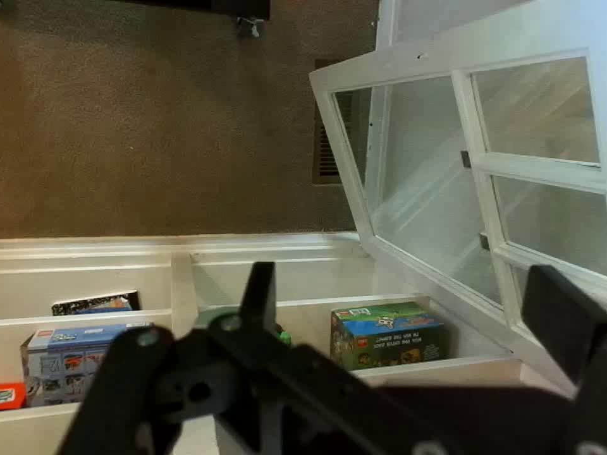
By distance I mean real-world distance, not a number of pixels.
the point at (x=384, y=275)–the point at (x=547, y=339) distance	107.9 cm
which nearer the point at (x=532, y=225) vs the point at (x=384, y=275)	the point at (x=532, y=225)
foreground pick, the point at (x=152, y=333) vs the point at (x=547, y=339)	the point at (x=152, y=333)
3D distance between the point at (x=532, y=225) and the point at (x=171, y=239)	86.3 cm
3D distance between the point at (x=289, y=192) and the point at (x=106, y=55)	55.9 cm
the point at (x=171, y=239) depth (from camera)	120.8 cm
